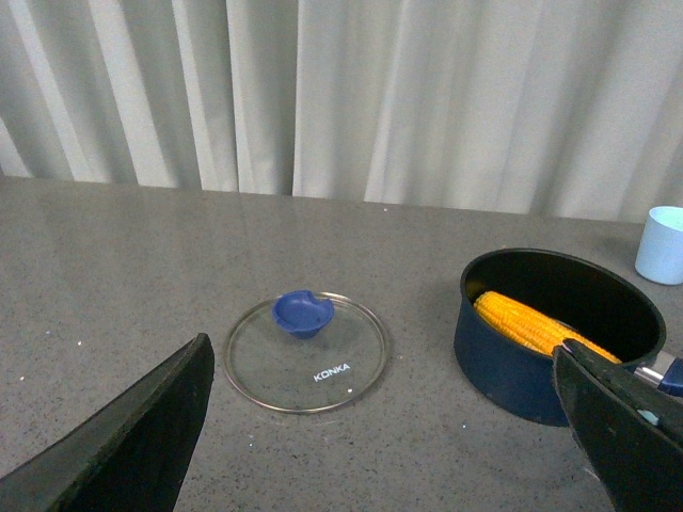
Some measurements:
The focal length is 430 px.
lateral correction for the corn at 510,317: Right.
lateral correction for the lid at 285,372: Left: 6.3cm.
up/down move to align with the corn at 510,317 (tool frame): Down: 17.8cm.
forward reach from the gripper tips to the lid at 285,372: 22.9cm.
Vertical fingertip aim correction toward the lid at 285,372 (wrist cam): Down.
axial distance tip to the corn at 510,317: 24.6cm.
